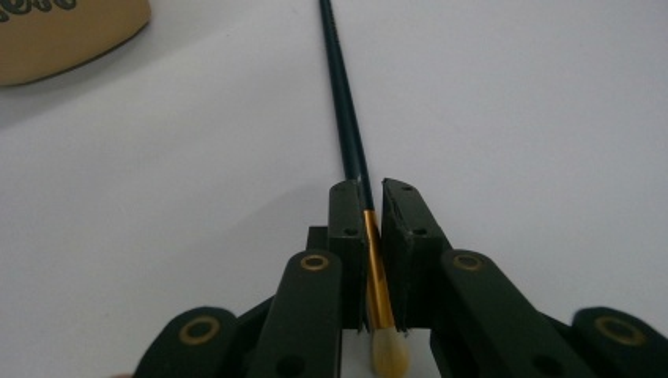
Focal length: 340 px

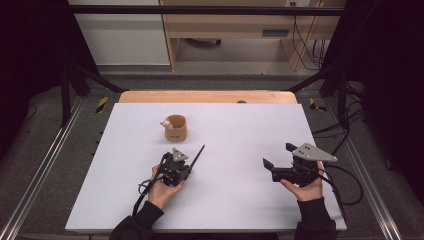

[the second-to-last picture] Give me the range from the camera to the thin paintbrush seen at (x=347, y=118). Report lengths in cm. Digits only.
13.0
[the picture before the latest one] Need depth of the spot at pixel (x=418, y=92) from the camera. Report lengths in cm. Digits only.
13.8
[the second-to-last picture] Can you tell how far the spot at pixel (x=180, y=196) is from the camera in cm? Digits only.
11.9
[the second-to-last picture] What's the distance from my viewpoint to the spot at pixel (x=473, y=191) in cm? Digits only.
12.1
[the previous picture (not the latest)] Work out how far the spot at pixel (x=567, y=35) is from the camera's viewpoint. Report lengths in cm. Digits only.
15.1
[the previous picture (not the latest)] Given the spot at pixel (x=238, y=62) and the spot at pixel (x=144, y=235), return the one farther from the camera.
spot at pixel (x=238, y=62)
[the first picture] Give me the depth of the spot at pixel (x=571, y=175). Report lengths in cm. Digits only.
12.4
